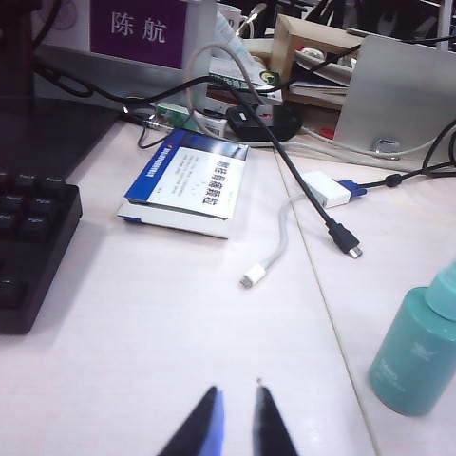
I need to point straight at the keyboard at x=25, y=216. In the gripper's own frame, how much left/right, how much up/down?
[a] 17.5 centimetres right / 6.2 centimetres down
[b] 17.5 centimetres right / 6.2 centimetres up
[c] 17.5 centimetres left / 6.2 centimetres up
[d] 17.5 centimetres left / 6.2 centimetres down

d

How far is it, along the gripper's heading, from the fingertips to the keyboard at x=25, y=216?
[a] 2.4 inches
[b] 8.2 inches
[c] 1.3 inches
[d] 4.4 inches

b

